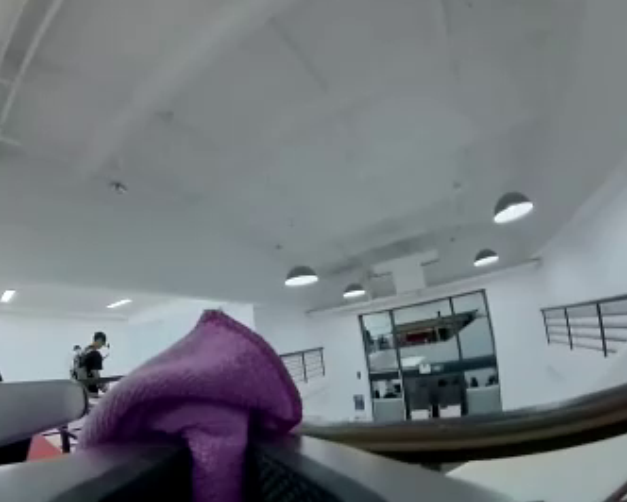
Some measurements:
Input: Measure how much further back the spot at 204,144 is relative to the spot at 140,104.
Options: 0.92m | 0.51m | 0.15m | 0.28m
Output: 0.92m
Input: At what distance from the camera does the spot at 221,68 appear?
Options: 0.77m | 1.33m | 2.30m
Output: 2.30m
Input: Would the spot at 391,244 be farther from the viewpoint than the spot at 238,89?
Options: No | Yes
Output: Yes
Input: How far does the spot at 8,361 lie from the point of view of this shot?
Options: 3.76m | 1.74m
Output: 3.76m
Input: Camera-to-spot at 331,31 range?
Options: 2.25m | 1.33m
Output: 2.25m
Input: What distance is there between the spot at 331,31 and the spot at 140,104?
Options: 1.81m | 1.08m
Output: 1.81m
